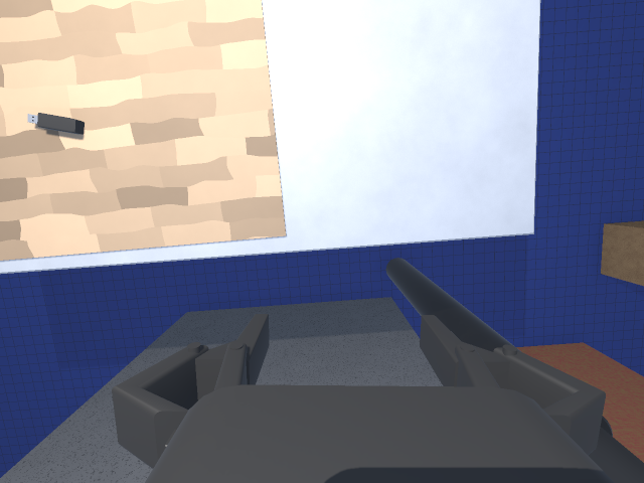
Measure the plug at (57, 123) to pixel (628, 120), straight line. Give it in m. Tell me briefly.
Around 1.621 metres.
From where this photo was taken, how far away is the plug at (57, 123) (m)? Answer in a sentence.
It's roughly 0.314 metres from the lens.
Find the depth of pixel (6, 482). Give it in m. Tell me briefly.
0.502 metres, roughly.
